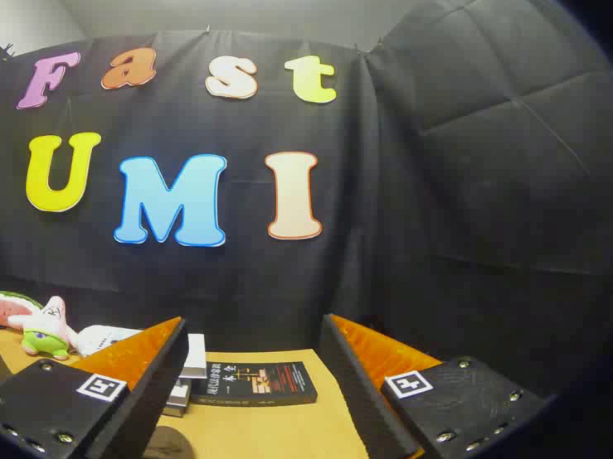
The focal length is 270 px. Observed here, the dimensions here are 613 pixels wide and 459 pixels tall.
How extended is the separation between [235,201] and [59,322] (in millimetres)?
671

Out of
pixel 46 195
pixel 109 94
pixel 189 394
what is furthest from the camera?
pixel 109 94

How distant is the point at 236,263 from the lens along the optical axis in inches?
30.80

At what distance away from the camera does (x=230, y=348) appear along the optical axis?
0.76 meters

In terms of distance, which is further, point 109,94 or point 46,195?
point 109,94

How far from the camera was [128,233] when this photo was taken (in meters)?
0.69

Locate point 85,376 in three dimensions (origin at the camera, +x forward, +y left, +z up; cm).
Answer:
(5.9, 7.4, -6.4)

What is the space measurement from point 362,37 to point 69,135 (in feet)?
4.70

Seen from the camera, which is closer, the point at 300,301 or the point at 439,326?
the point at 439,326

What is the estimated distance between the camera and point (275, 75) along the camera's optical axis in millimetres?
851

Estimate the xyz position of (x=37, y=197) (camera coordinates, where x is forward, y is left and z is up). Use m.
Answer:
(0.571, 0.887, 0.107)

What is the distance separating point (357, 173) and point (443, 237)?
0.40 m

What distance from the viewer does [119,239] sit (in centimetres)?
67.7

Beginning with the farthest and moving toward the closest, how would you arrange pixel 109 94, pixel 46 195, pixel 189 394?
pixel 109 94 > pixel 46 195 > pixel 189 394

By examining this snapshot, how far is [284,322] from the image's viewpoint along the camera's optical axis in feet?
2.68

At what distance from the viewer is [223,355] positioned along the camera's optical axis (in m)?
0.67

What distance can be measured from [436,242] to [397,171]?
290 millimetres

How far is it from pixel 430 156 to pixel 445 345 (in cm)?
58.9

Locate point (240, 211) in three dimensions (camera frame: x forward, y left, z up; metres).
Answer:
(0.792, 0.197, 0.060)

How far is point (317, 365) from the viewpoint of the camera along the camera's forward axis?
650 mm

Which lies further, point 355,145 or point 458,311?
point 355,145

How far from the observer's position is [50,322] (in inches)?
16.55

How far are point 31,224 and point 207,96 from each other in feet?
2.67
